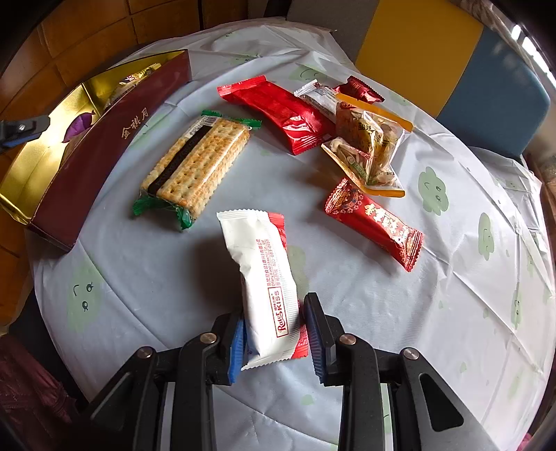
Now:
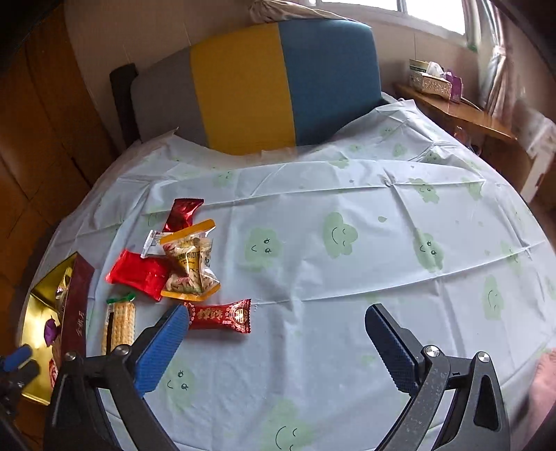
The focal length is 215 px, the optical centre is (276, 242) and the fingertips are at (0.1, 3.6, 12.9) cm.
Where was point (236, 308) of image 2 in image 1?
[409, 233]
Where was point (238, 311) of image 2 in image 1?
[410, 238]
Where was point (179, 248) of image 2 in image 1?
[367, 119]
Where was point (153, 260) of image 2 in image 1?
[308, 107]
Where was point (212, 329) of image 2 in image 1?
[368, 238]
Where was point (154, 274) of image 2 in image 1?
[304, 123]
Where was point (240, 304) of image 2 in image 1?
[414, 232]
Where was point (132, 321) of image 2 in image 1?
[234, 155]
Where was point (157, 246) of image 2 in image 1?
[324, 97]
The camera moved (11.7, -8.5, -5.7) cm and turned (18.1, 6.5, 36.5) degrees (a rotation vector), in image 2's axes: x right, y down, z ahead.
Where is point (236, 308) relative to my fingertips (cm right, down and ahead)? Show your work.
Match in image 1: (409, 233)
Lens distortion: too large to triangulate
Depth by eye ≈ 21.0 cm
Right of the camera ≈ -4.1 cm
Down from the camera ≈ 6.7 cm
Offset = (right, down, depth) − fingertips = (-4.1, 6.7, 21.0) − (0.1, 3.6, 12.9) = (-4.2, 3.1, 8.1) cm
If I closed now, would that point be between the fingertips? no
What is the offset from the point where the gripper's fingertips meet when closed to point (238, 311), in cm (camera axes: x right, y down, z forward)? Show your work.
Match in image 1: (410, 238)
Lens distortion: too large to triangulate
Depth by eye ≈ 20.8 cm
Right of the camera ≈ -3.9 cm
Down from the camera ≈ 7.0 cm
Offset = (right, down, depth) − fingertips = (-3.9, 7.0, 20.8) − (0.1, 3.6, 12.9) = (-4.0, 3.4, 7.9) cm
If I closed now, would that point be between the fingertips? no
